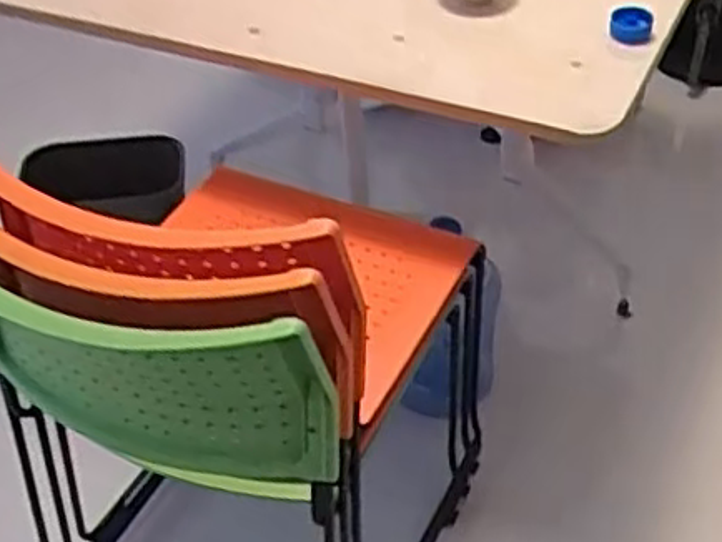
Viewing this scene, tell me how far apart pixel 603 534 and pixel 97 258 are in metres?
1.019

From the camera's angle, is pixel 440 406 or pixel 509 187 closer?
pixel 440 406

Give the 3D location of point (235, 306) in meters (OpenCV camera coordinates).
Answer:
(-0.106, 0.031, 0.848)

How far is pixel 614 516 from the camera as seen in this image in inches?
62.74

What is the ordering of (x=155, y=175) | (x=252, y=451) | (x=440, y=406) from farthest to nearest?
(x=155, y=175) → (x=440, y=406) → (x=252, y=451)

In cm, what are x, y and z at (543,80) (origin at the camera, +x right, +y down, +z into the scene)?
(23.9, -25.0, 127.3)

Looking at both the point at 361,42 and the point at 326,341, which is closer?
the point at 326,341

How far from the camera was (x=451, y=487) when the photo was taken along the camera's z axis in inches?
62.47

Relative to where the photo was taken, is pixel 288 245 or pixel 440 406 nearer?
pixel 288 245

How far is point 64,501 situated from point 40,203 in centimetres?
63.3

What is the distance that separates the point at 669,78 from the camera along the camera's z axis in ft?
7.721

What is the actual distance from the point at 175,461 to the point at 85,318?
0.241 meters

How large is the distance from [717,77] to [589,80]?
1.219 m

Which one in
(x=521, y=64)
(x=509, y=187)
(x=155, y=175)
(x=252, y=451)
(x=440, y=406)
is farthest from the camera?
(x=509, y=187)

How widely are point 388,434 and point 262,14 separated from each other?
707mm

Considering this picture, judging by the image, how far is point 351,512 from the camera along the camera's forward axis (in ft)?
3.776

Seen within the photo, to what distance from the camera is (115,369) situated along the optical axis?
98.7 centimetres

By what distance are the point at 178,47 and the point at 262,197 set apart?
0.814ft

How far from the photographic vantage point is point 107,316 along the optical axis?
2.864ft

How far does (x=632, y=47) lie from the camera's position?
48.53 inches

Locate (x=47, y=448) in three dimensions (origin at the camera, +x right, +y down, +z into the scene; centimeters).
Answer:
(-40.0, 22.9, 129.2)

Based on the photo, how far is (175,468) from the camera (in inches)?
42.16

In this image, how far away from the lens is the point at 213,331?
0.851 m
